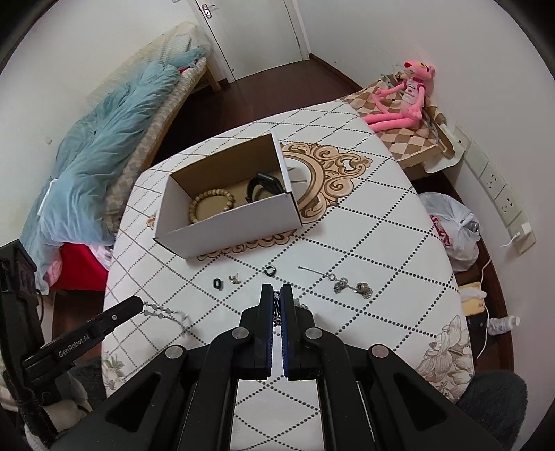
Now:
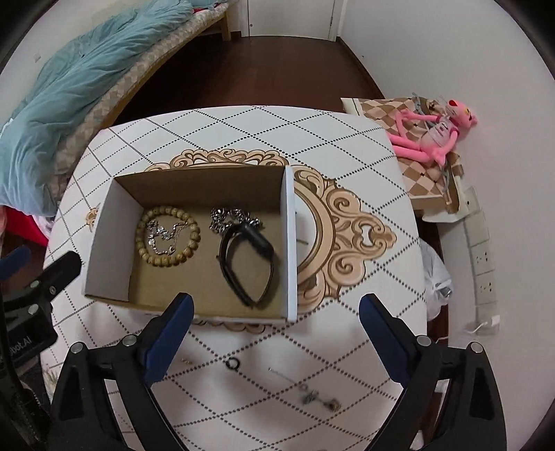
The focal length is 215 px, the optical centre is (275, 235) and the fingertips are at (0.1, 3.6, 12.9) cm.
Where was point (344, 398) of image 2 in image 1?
[372, 282]
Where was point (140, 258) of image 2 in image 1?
[194, 225]
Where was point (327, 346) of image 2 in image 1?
[340, 239]
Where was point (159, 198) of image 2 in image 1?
[202, 185]
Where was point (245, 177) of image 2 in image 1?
[252, 151]
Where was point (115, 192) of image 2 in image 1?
[171, 184]
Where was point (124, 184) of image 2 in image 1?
[176, 179]
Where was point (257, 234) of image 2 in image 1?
[267, 176]
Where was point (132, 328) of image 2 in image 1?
[190, 275]
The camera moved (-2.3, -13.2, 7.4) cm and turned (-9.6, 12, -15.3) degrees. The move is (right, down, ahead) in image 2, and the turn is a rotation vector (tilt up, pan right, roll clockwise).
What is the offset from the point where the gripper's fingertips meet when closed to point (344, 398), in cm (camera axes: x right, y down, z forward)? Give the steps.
In image 1: (372, 282)
Lens distortion: too large to triangulate
Depth by eye ≈ 16.3 cm
Right of the camera ≈ 7.0 cm
Down from the camera ≈ 16.5 cm
Offset = (right, down, depth) - fingertips = (7.0, 16.5, 16.3) - (0.1, 3.6, 12.9) = (6.9, 12.9, 3.4) cm
Is that point where the fingertips would close? no
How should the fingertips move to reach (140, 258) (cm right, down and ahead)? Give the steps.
In image 1: (194, 225)
Lens distortion: too large to triangulate
Depth by eye ≈ 20.6 cm
Right of the camera ≈ -15.3 cm
Down from the camera ≈ 2.6 cm
Offset = (right, down, depth) - fingertips = (-15.3, 2.6, 20.6) - (0.1, 3.6, 12.9) = (-15.4, -1.0, 7.7) cm
Is that point where the fingertips would close? no
